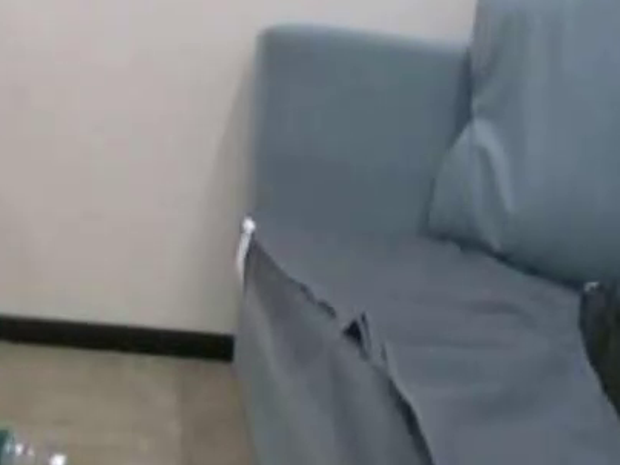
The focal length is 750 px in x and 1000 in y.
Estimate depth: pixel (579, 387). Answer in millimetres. That's 746 mm.
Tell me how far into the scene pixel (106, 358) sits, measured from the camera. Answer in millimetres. 1614 mm from the camera.
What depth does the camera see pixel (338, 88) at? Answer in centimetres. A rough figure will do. That's 154 cm.
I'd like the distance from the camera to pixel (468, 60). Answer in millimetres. It's 1592 mm away.
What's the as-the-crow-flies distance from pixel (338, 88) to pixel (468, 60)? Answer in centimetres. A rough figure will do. Approximately 27 cm.
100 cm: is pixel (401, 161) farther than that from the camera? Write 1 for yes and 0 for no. 1
